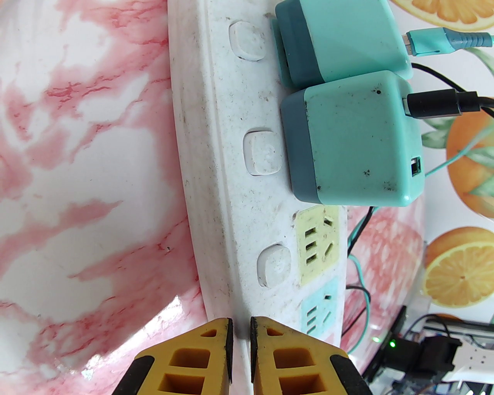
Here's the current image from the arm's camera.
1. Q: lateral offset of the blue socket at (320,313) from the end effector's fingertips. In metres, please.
0.047 to the right
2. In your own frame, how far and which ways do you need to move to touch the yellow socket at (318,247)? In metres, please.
0.042 to the right, 0.012 up and 0.027 forward
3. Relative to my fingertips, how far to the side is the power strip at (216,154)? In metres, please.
0.001 to the left
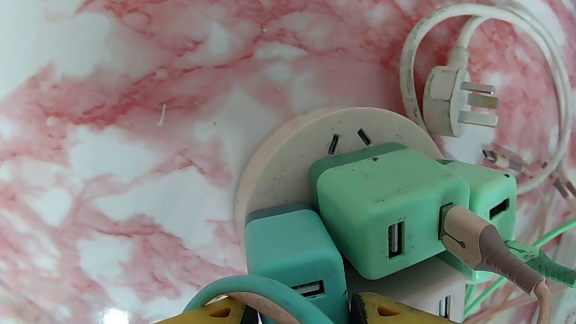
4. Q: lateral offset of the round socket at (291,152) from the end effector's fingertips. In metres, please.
0.004 to the right
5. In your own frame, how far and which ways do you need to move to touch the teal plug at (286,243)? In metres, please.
0.001 to the right, 0.014 up and 0.009 forward
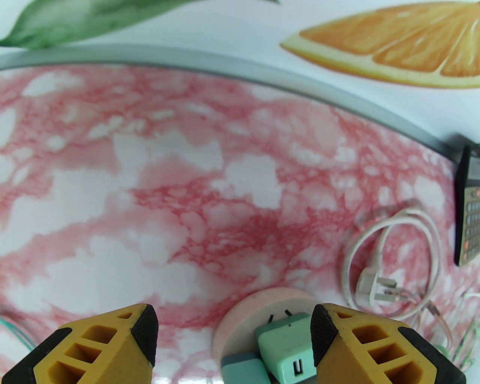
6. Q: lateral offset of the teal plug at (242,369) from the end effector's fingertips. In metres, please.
0.011 to the right
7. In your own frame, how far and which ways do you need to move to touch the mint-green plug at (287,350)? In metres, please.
0.034 to the right, 0.041 down and 0.001 back
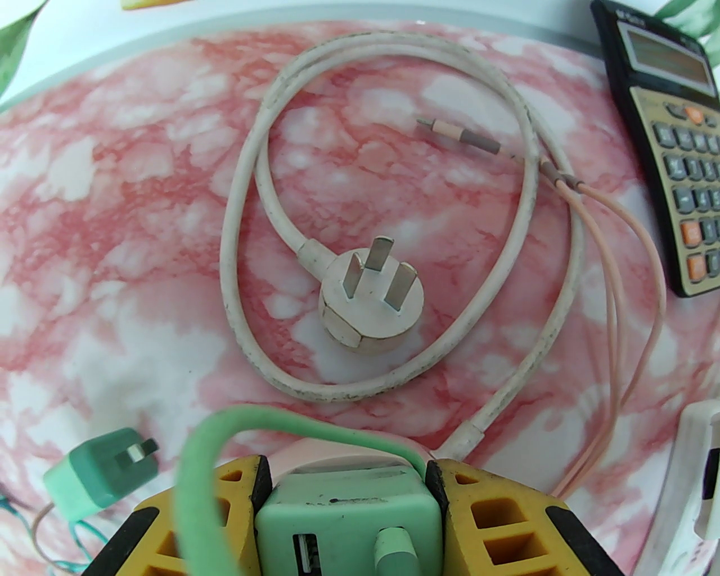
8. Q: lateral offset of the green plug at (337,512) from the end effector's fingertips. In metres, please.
0.002 to the right
